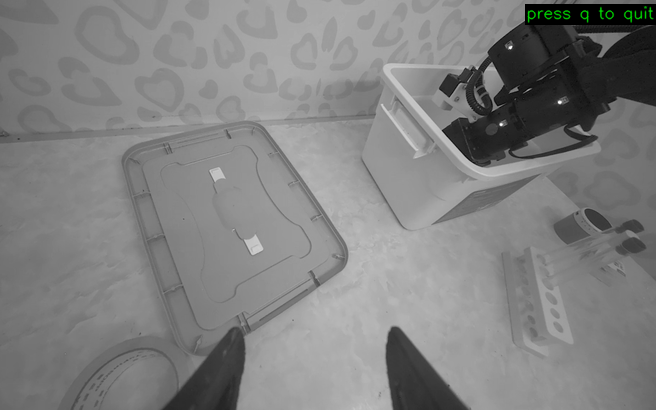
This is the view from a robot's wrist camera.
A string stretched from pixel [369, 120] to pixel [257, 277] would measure 0.457 m.
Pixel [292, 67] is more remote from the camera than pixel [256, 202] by 0.090 m.
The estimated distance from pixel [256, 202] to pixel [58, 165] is 0.299 m.
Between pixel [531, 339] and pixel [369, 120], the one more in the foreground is pixel [531, 339].
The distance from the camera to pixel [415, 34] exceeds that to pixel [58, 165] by 0.202 m.
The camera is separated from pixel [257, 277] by 0.321 m.
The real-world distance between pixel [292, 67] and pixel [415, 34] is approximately 0.284 m.
